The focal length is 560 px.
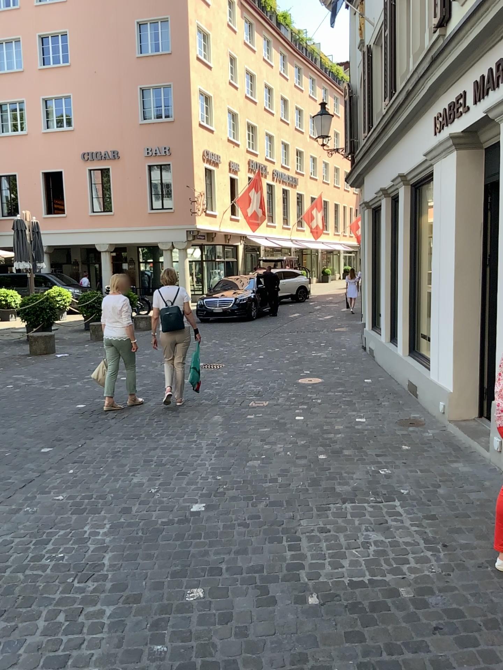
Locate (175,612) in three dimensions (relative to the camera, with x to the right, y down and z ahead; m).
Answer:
(-0.36, 1.30, 2.61)

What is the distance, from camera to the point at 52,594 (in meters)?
2.80

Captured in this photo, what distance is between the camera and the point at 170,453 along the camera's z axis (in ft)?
16.0

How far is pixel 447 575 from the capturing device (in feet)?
9.12

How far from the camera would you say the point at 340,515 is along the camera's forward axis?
3508 millimetres

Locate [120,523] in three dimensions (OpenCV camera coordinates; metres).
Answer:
(-0.84, 1.21, 3.56)

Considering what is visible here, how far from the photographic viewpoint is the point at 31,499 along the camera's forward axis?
13.1ft

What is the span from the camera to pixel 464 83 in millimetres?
4762

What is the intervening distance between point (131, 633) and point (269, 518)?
4.06ft

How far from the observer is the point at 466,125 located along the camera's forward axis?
450 centimetres

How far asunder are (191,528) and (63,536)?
2.57 ft

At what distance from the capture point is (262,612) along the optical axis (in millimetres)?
2570

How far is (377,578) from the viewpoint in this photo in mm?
2787

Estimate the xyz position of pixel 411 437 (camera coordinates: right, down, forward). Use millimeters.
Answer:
(1403, 921, 4945)
